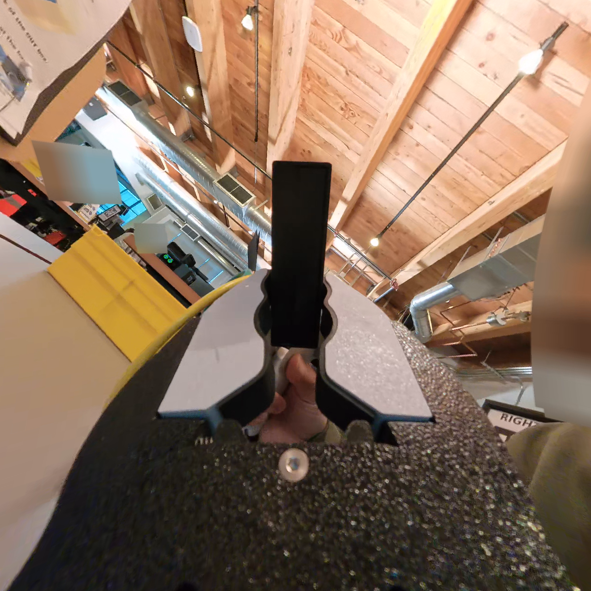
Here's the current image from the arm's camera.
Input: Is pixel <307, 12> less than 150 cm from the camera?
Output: no
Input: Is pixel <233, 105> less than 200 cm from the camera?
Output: no
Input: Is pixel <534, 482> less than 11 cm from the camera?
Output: no
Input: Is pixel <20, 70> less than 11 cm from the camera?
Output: no
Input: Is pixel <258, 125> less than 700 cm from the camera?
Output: yes
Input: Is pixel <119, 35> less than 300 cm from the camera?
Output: no
